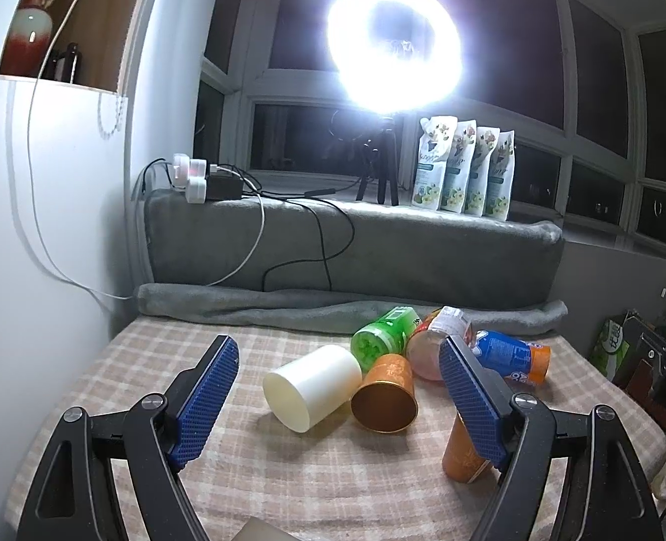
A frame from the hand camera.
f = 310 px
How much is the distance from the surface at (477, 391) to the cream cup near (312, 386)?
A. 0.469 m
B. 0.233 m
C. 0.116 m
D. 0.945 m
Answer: B
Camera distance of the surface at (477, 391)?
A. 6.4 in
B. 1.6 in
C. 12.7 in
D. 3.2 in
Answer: D
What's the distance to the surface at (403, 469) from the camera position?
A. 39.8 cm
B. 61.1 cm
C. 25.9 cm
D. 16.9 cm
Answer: C
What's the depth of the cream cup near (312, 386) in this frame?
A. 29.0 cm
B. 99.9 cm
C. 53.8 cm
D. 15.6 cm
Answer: A
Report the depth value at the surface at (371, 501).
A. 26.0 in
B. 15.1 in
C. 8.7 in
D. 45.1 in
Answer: C
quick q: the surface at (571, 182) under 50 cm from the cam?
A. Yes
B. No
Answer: B
